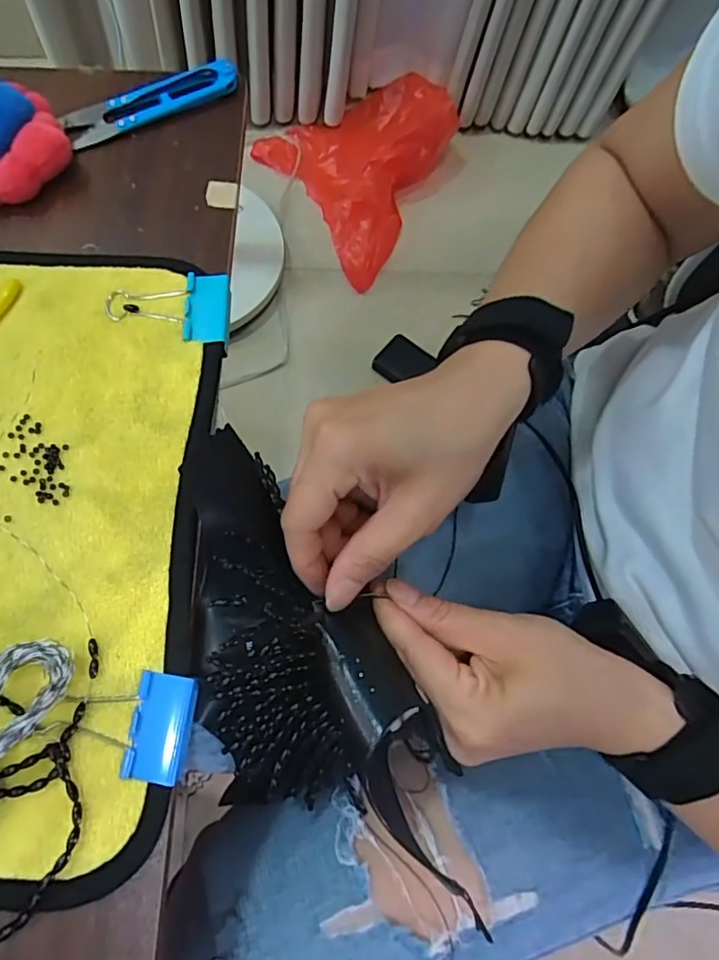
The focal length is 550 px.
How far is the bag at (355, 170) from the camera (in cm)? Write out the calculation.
Edges: (319, 210), (454, 104)
Real size ≈ 30.4 cm
Size in the image = √((454 - 319)² + (210 - 104)²) = 172 px
Distance = focal length · real size / size in the image = 550 · 30.4 / 172 = 97.2 cm
